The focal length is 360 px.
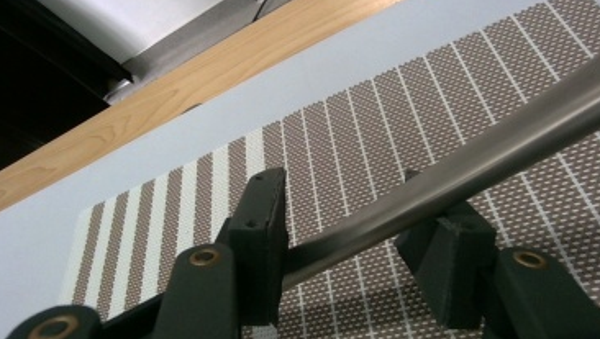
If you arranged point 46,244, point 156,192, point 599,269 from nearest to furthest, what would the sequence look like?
point 599,269 < point 156,192 < point 46,244

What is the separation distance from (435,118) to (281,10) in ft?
0.59

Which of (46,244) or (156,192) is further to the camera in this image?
(46,244)

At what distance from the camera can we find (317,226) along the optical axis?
149 mm

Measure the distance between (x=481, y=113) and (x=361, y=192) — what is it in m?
0.06

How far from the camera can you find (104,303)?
193mm

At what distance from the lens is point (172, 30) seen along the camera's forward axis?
5.498 feet

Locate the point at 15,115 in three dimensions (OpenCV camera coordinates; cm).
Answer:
(-98.7, -18.7, 127.5)

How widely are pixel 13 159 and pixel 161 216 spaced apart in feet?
4.99

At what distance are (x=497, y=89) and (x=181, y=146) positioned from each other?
0.18 meters

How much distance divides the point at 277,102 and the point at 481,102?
4.08 inches

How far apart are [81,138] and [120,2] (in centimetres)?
147.0

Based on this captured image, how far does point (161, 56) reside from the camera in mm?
1749

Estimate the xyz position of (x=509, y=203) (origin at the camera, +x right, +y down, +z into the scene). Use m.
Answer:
(0.070, 0.012, 0.117)

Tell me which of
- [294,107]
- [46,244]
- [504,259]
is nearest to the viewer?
[504,259]

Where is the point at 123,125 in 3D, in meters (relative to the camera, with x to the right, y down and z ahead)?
(-0.155, -0.039, 0.321)

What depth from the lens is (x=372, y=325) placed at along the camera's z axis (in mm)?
120

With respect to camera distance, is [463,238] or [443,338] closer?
[463,238]

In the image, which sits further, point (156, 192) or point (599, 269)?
point (156, 192)

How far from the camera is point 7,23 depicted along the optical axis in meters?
1.41

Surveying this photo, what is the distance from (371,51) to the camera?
18.1cm

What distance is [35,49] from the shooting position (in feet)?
3.71

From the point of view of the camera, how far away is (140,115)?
313mm
